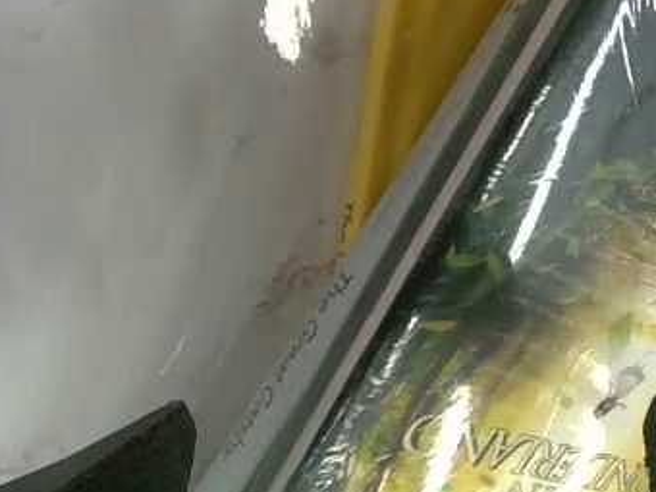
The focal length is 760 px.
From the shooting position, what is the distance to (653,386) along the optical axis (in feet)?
0.593

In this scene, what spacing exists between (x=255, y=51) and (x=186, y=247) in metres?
0.047

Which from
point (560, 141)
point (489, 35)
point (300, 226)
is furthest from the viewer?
point (300, 226)

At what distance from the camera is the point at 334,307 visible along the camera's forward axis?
16.1 centimetres

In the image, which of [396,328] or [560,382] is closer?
[396,328]

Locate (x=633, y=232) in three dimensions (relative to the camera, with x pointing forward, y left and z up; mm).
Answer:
(155, -65, 3)

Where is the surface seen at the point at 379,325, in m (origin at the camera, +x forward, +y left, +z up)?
(0.146, -0.010, -0.015)

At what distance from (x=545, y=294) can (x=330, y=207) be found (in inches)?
2.33

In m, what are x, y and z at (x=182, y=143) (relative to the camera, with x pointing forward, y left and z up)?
(0.171, 0.031, 0.022)

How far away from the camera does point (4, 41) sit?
0.501 feet

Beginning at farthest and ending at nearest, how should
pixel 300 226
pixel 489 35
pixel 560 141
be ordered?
pixel 300 226
pixel 489 35
pixel 560 141

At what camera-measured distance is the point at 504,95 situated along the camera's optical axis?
140 mm

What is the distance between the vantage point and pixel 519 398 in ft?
0.540

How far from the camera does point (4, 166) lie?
16.1 centimetres

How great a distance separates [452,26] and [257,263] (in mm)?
72

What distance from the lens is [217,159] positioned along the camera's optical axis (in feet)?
0.575

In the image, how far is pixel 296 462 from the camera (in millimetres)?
154

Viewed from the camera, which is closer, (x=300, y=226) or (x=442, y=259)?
(x=442, y=259)

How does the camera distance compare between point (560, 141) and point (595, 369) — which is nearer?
point (560, 141)

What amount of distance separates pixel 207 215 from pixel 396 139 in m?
0.047

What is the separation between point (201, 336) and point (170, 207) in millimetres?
35

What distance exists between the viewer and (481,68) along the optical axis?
154 millimetres

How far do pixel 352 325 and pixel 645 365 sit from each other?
7.8 centimetres
